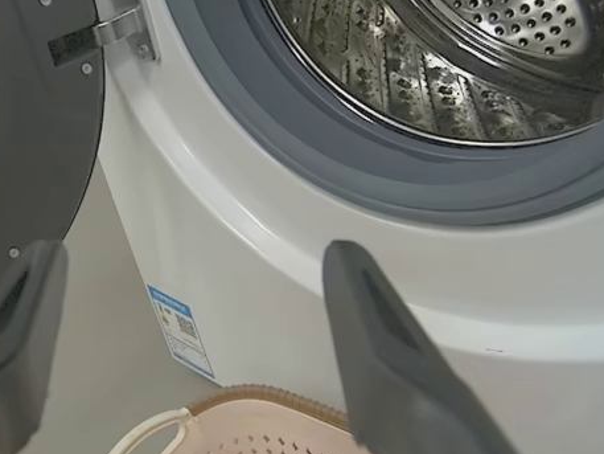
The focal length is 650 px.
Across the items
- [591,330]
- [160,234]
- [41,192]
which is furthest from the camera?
[160,234]

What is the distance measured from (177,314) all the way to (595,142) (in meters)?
0.439

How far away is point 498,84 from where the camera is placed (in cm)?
64.2

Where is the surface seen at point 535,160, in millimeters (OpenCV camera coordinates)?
(114, -33, 346)

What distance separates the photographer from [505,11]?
0.617 metres

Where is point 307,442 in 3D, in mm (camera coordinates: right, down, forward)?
(1, 159, 509)

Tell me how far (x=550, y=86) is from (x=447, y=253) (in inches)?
11.58

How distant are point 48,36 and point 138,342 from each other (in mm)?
465

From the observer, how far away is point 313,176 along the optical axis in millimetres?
434

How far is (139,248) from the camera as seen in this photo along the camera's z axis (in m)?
0.616

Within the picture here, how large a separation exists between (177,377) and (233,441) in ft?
0.722

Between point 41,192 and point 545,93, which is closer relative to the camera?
point 41,192

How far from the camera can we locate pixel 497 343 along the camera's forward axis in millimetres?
405

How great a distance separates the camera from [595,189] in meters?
0.328

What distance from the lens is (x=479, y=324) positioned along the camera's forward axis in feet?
1.365

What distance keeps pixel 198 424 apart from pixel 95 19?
1.028 ft

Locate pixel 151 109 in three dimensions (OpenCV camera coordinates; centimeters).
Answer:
(-11.5, -8.9, 48.3)

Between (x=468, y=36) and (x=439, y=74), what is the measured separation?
4.4 cm

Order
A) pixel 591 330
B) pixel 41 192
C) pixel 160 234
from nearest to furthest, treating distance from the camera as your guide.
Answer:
pixel 591 330, pixel 41 192, pixel 160 234

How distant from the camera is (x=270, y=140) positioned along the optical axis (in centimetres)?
43.7

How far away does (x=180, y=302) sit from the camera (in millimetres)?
626
